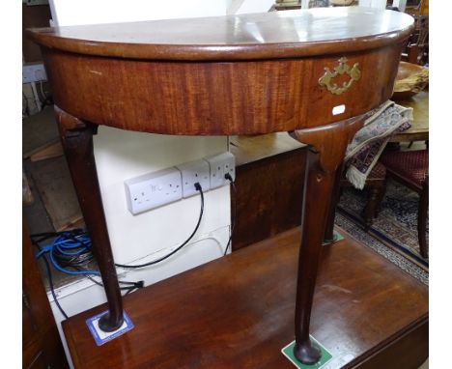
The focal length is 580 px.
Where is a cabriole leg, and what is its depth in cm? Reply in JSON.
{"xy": [317, 219], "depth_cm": 110.3}
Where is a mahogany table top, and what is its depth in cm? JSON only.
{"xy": [235, 36], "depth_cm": 100.3}
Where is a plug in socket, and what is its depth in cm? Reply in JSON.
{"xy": [153, 190], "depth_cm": 146.1}
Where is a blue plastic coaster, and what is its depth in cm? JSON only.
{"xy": [107, 335], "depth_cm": 133.8}
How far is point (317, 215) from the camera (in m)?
1.099
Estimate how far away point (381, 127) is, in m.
1.904
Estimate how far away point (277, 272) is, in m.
1.522
